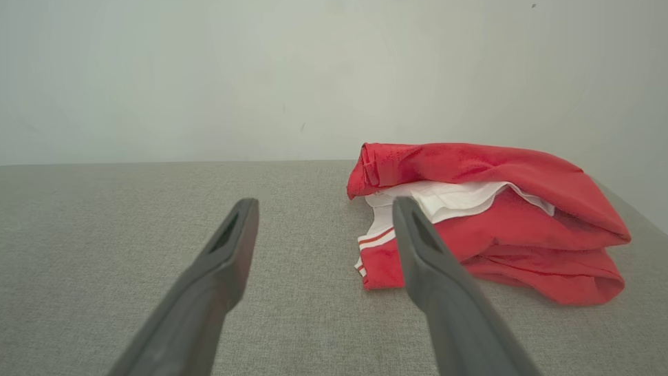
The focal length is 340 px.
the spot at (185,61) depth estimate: 574 millimeters
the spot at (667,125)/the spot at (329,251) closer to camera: The spot at (329,251)
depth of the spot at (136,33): 555 millimeters
